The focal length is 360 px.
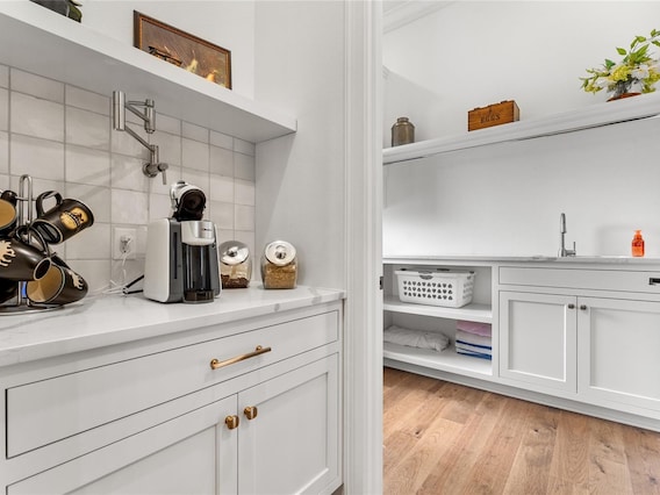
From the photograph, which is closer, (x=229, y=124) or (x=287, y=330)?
(x=287, y=330)

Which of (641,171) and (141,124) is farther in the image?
(641,171)

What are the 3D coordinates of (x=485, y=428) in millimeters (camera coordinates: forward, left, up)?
(1823, -802, -932)

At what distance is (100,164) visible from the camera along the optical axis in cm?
118

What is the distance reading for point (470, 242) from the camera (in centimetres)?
271

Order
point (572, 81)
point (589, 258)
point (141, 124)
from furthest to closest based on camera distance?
point (572, 81) → point (589, 258) → point (141, 124)

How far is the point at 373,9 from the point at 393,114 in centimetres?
194

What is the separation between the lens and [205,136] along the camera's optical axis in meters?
1.45

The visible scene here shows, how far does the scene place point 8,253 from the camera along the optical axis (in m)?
0.81

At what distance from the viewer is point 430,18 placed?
116 inches

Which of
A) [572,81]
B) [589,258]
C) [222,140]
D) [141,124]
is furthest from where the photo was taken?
[572,81]

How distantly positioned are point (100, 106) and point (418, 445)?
74.1 inches

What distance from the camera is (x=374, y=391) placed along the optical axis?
1259 mm

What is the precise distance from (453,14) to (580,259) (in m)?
2.16

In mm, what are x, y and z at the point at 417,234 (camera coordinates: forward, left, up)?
(2977, -737, 112)

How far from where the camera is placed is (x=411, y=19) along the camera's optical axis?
3.01 meters

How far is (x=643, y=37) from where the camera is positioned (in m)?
1.89

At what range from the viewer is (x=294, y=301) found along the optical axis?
1.07 m

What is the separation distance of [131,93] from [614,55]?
2.68m

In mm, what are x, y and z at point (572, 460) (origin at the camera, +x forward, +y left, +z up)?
(1531, -1061, -933)

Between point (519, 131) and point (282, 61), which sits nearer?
point (282, 61)

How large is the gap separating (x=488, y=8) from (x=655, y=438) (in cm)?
291

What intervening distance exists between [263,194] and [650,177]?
2197mm
